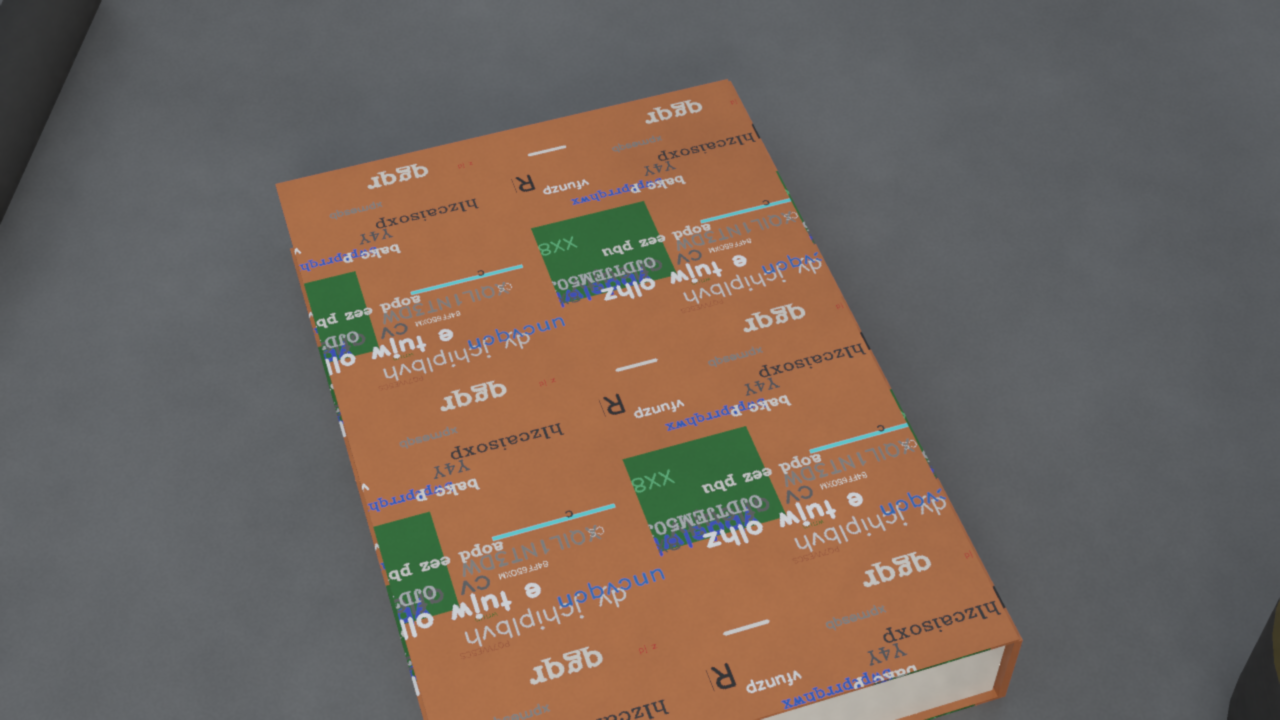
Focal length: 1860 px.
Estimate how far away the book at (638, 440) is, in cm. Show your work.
Actual span ~ 12.7 cm
Edge pixels: (366, 518), (882, 372)
Span in the image = sqrt((882 - 366)**2 + (518 - 372)**2) = 536 px
Depth = focal length * actual span / span in the image = 1860 * 12.7 / 536 = 44.1 cm
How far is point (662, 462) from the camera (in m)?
0.428
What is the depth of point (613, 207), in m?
0.479
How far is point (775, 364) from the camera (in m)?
0.446
